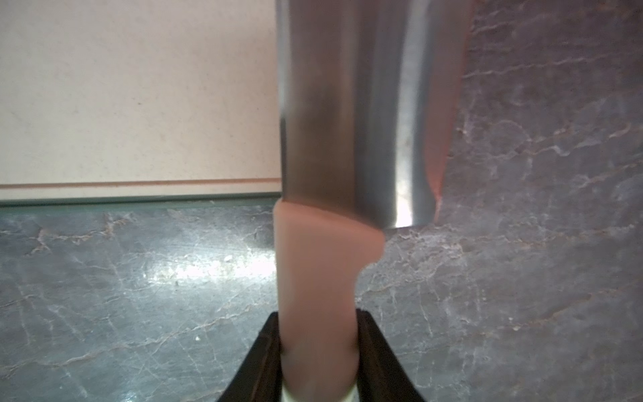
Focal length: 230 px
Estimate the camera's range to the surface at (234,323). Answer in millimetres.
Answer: 135 mm
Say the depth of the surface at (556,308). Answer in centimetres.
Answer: 16.1 cm
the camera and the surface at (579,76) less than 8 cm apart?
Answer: no
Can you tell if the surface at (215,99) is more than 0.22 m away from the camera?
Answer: no
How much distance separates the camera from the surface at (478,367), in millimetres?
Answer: 168 mm
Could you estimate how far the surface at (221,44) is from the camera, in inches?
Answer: 3.6 in
